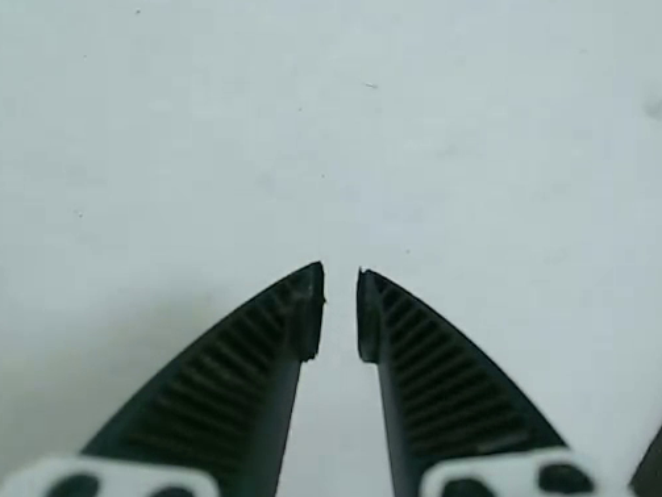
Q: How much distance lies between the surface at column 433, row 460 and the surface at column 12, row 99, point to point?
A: It's about 16.8 cm.
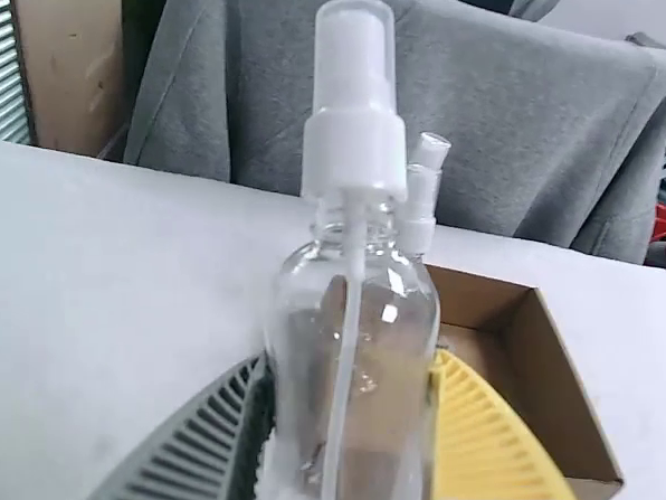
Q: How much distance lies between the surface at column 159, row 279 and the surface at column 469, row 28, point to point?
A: It's about 29.4 cm.
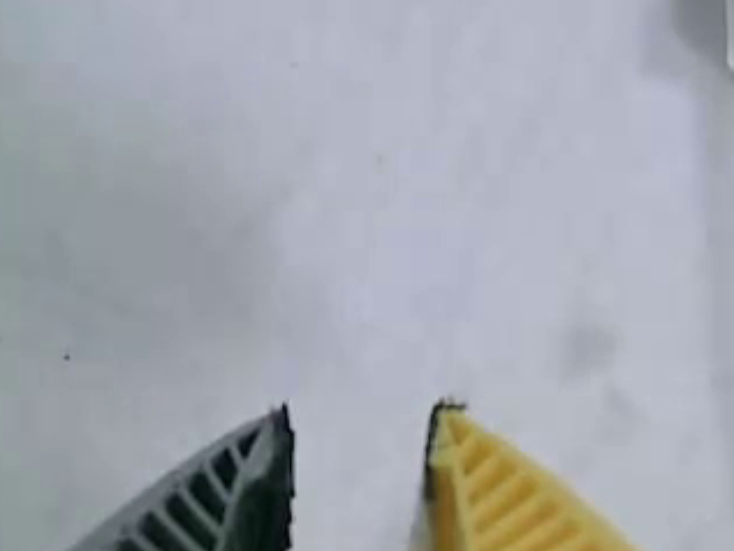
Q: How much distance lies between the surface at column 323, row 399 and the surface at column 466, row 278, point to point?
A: It's about 3.6 cm.
